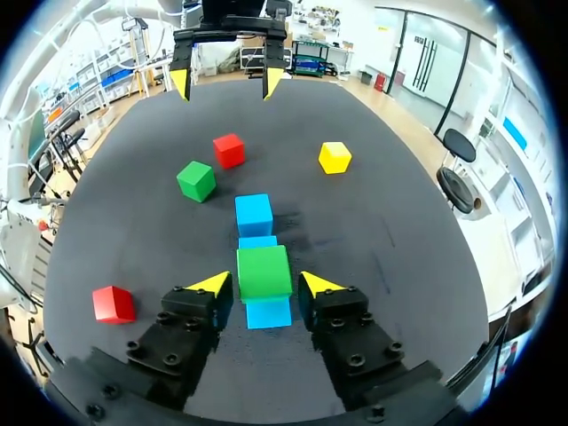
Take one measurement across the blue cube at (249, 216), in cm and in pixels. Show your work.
Actual span ≈ 3.0 cm
Edge pixels: (236, 218), (271, 214)
Apparent span = √((271 - 236)² + (218 - 214)²) = 35 px
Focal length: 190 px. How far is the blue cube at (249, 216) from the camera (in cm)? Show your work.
Depth = focal length · actual span / apparent span = 190 · 3.0 / 35 = 16.3 cm
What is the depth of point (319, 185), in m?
0.223
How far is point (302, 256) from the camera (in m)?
0.170
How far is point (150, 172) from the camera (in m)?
0.227
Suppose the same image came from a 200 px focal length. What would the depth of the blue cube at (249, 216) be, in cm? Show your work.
Depth = focal length · actual span / apparent span = 200 · 3.0 / 35 = 17.1 cm
